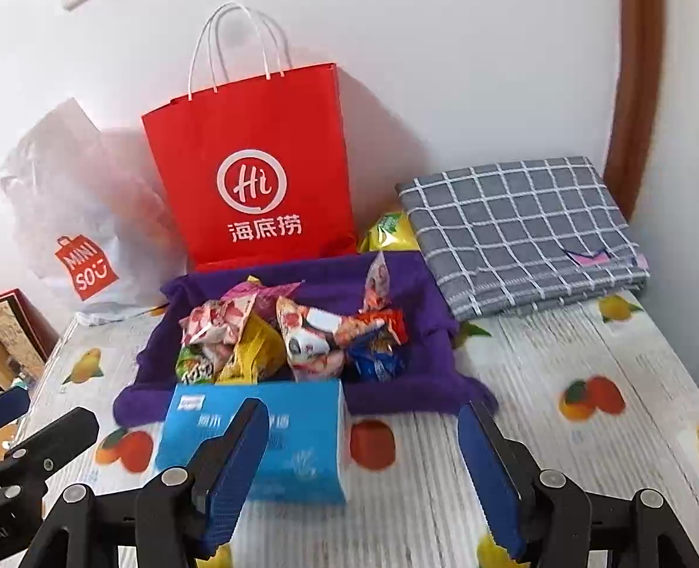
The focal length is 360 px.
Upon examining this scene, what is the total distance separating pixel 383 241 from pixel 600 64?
0.468 meters

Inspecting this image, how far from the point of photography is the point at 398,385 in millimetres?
305

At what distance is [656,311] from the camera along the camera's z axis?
1.519 feet

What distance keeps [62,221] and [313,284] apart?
1.160 ft

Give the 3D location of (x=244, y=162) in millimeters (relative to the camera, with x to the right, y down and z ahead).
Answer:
(-120, -140, 389)

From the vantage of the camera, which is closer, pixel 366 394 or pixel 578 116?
pixel 366 394

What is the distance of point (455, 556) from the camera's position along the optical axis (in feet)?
0.673

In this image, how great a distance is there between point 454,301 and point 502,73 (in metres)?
0.342

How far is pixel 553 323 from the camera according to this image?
15.00 inches

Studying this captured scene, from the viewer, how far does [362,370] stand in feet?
1.080

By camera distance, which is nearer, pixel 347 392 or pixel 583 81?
pixel 347 392

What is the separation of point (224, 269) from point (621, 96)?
68.2 centimetres

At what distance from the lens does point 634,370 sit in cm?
30.4

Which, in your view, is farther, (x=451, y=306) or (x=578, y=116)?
(x=578, y=116)

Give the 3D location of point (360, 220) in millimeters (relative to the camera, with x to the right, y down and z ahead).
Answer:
(18, -101, 567)

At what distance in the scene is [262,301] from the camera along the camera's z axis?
384 mm

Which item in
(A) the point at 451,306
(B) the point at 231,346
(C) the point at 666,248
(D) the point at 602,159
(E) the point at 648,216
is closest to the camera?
(B) the point at 231,346

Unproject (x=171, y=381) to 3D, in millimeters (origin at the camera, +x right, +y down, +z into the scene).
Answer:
(-204, 107, 367)

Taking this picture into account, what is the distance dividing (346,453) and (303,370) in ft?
0.268

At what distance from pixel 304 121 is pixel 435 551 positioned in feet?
1.384

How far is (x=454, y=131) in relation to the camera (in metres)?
0.484

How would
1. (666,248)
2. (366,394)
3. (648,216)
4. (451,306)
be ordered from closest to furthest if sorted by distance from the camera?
(366,394), (451,306), (666,248), (648,216)

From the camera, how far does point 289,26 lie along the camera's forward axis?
37.7 centimetres
